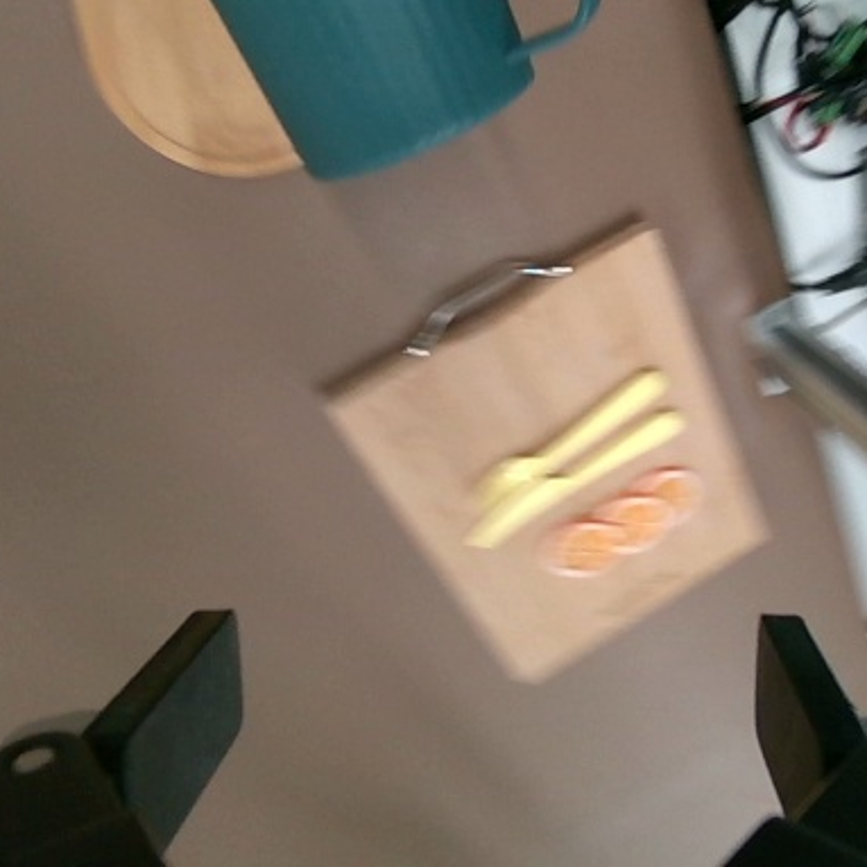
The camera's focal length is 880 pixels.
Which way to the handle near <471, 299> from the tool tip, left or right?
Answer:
Horizontally, the handle near <471, 299> is offset from the gripper to the left.
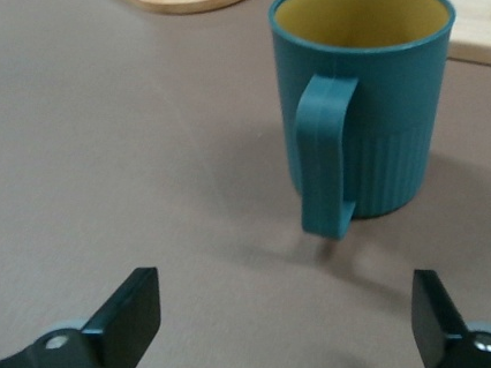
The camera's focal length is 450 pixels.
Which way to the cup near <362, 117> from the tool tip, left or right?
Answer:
Horizontally, the cup near <362, 117> is offset from the gripper to the right.
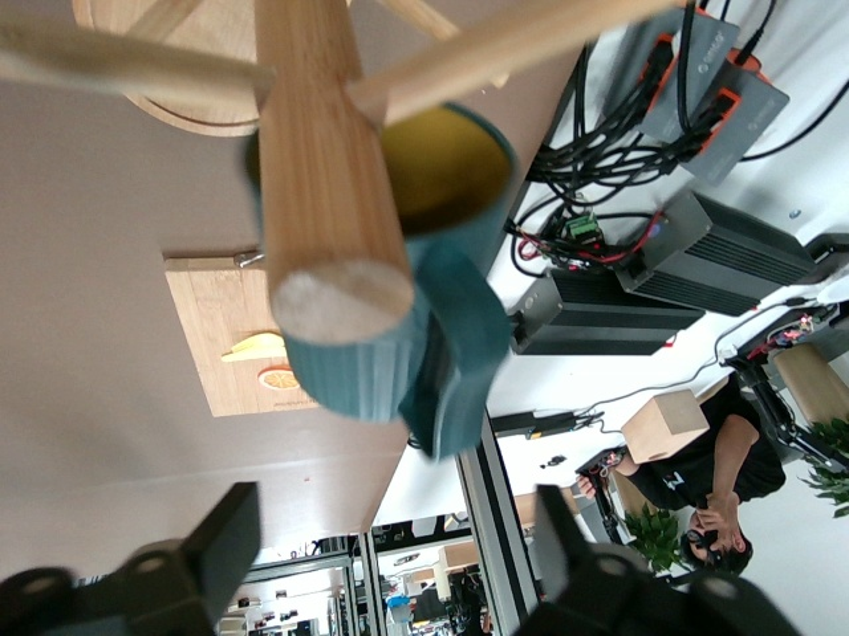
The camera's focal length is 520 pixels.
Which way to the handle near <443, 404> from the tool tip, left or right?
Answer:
Horizontally, the handle near <443, 404> is offset from the gripper to the right.
